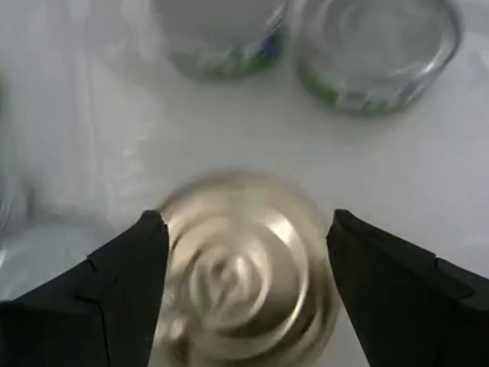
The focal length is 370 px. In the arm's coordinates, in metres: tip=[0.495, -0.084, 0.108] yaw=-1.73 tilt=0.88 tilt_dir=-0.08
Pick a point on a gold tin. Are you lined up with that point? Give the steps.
Gold tin: at (243, 265)
Spot straight below the gripper: (249, 269)
Gap right in the picture ≈ -0.002 m
Gap up in the picture ≈ 0.002 m
Picture right, in the arm's axes = (cos(yaw), sin(yaw)) = (cos(-1.73), sin(-1.73)) = (-0.159, -0.987)
Picture up, in the arm's axes = (-sin(yaw), cos(yaw)) = (0.987, -0.159)
Move = gap right * picture right + gap up * picture up = -0.002 * (-0.159, -0.987) + 0.002 * (0.987, -0.159) = (0.002, 0.002) m
New position = tip + move = (0.495, -0.084) + (0.002, 0.002) = (0.497, -0.082) m
Distance to move = sqrt(0.002^2 + 0.002^2) = 0.003 m
Lined up (within 0.02 m)? 0.003 < 0.02, so yes
